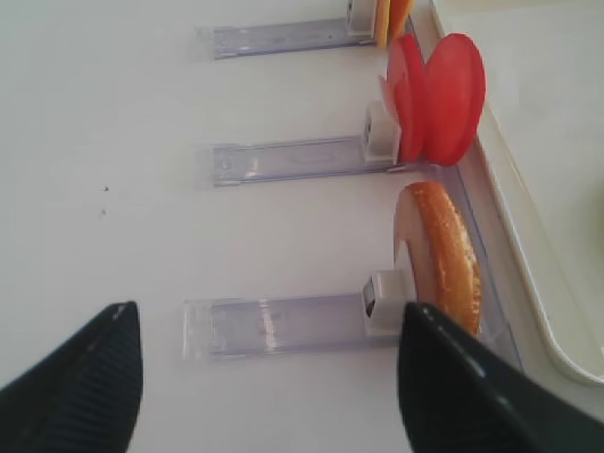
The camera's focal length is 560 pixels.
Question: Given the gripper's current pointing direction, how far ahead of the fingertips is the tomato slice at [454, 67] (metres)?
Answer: 0.241 m

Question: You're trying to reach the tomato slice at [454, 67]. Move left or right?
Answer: Right

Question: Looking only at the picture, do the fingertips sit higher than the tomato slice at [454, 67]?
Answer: No

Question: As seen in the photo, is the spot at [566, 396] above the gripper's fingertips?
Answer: No

